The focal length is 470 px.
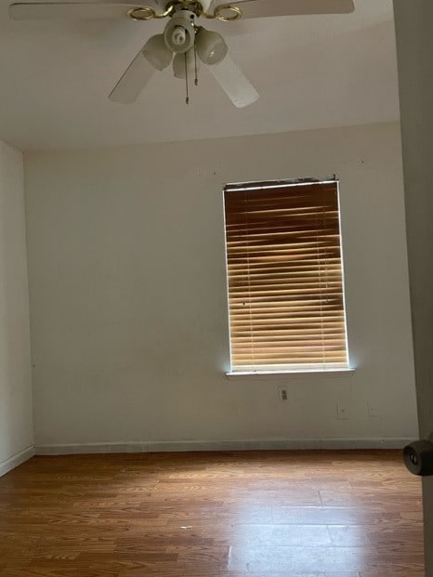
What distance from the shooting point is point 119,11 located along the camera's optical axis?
69.6 inches

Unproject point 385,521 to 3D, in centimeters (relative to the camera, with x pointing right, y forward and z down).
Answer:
(89, 247, 123)

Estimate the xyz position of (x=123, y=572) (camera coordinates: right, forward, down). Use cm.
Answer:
(-41, 206, 126)

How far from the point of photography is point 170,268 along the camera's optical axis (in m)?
3.88

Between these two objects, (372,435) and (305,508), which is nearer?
(305,508)

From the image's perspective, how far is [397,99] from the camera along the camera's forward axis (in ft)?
10.6

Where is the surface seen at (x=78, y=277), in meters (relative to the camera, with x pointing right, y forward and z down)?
(-1.16, 3.93, -0.09)

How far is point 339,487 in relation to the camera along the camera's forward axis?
9.65ft

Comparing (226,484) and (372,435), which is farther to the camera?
(372,435)

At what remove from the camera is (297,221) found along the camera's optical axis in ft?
12.5

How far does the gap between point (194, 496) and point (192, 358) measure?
1192mm

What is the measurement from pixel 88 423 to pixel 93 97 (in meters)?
2.53

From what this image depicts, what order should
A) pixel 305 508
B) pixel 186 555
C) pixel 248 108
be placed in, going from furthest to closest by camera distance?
1. pixel 248 108
2. pixel 305 508
3. pixel 186 555

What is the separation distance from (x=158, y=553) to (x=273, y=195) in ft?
8.90

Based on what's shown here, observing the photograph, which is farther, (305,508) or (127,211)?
(127,211)

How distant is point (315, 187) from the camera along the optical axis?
383 cm

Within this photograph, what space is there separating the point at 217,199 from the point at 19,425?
7.96 feet

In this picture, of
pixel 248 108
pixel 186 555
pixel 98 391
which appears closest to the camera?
pixel 186 555

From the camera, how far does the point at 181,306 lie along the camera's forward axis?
12.7 ft

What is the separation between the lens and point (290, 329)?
3.81m

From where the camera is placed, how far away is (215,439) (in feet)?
12.5

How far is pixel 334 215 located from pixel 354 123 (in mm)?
737

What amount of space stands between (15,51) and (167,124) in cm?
129
